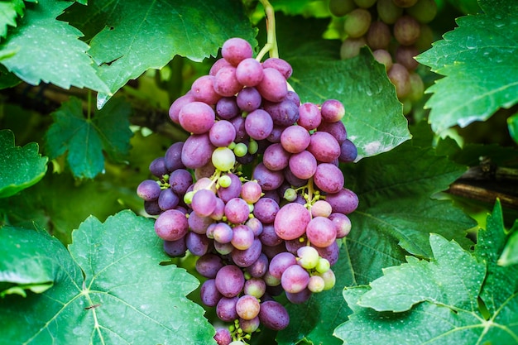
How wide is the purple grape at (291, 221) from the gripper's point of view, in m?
Around 0.019 meters across.
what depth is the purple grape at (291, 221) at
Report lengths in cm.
The depth is 45.8 centimeters.
